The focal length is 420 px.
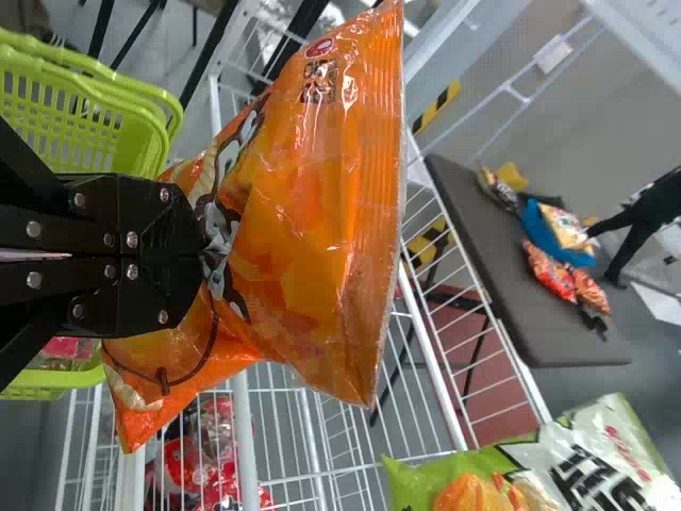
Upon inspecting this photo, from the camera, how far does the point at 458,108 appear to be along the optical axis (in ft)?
6.785

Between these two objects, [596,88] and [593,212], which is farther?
[593,212]

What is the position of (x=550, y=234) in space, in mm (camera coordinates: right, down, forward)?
(719, -64, 1463)

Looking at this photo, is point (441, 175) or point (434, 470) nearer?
point (434, 470)

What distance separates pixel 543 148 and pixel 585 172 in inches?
11.68

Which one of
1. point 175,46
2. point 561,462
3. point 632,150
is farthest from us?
point 175,46

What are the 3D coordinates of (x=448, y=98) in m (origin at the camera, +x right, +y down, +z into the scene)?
(0.520, -0.782, 2.108)

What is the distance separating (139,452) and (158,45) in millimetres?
2183

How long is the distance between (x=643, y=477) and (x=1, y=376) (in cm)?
40.1

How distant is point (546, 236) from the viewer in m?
1.473

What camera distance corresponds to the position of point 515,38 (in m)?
1.844

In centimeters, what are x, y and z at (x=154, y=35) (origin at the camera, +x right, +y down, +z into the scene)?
(-98.0, -112.2, 213.9)

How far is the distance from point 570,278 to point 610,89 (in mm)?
704

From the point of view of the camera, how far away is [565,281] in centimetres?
137.2

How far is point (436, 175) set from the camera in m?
1.386

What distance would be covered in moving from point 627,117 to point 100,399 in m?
1.909

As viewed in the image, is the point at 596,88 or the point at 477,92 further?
the point at 477,92

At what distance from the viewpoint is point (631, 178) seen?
1.919 metres

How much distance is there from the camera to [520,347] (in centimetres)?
106.0

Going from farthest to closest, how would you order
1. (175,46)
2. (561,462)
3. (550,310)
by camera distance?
1. (175,46)
2. (550,310)
3. (561,462)

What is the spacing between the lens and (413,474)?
1.148 feet

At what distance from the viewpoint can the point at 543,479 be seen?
32.2 centimetres

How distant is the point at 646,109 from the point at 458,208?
92.0 cm
